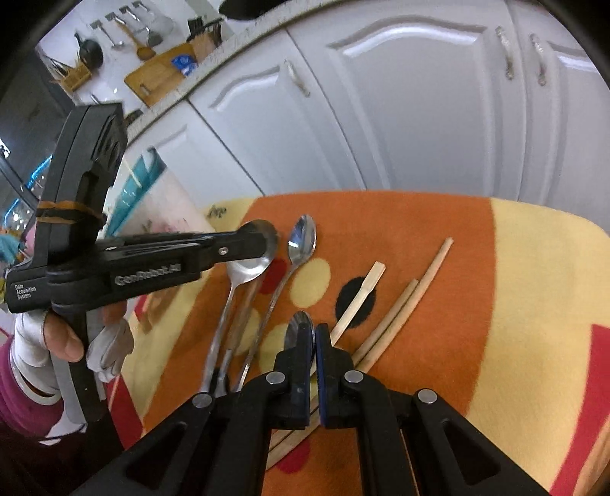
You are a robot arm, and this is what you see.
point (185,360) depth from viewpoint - 19.8 cm
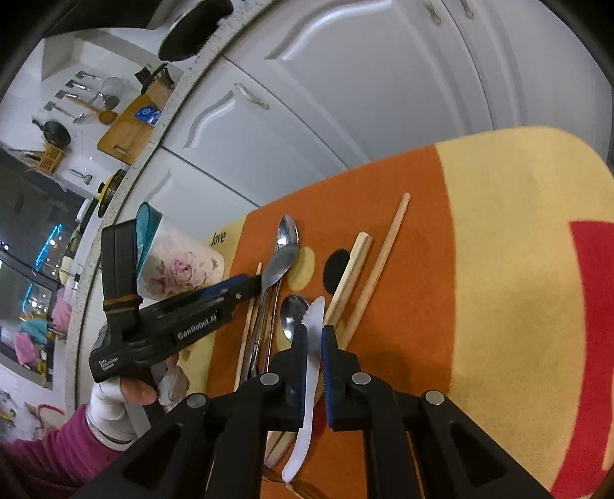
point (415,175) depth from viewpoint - 16.3 cm
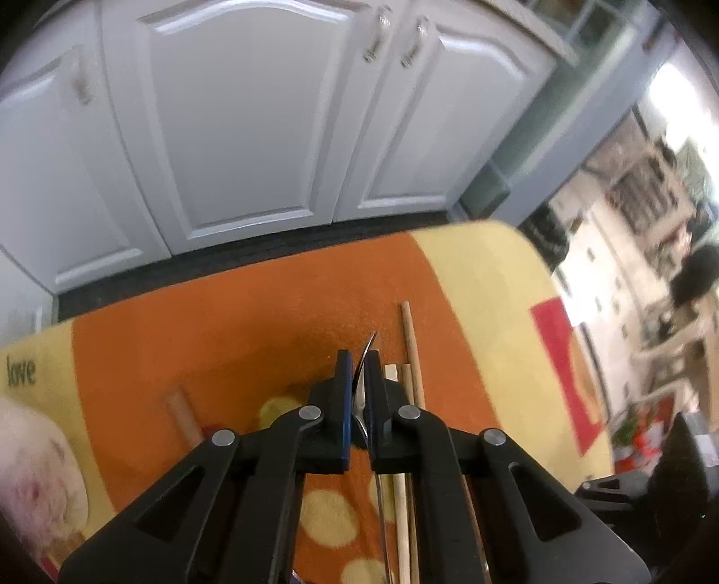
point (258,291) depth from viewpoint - 16.3 cm
